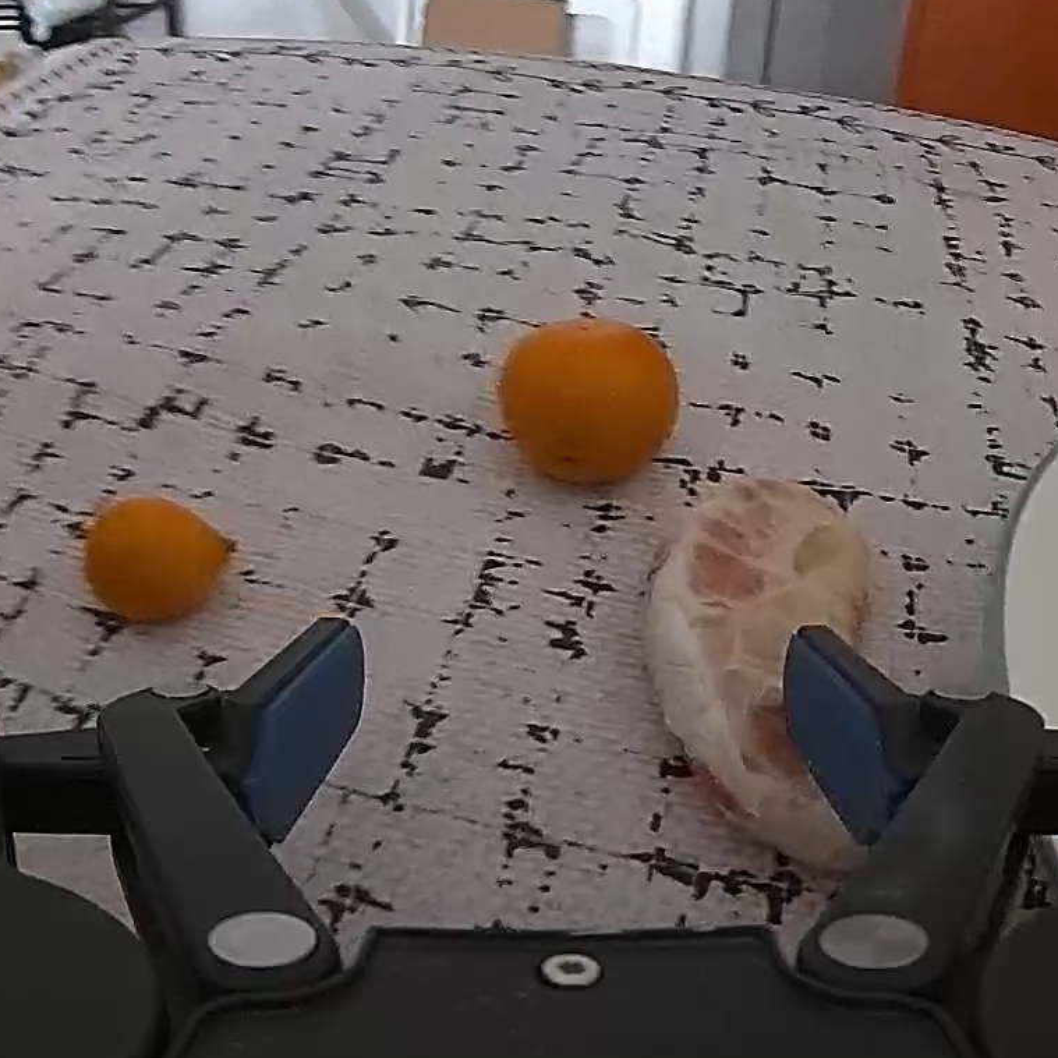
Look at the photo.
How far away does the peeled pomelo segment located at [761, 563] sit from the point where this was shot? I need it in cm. around 18.6 centimeters
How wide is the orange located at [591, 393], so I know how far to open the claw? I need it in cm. around 3.8 centimeters
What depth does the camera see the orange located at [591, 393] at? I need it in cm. around 21.4 centimeters
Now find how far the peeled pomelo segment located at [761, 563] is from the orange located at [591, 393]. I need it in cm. around 5.2 centimeters
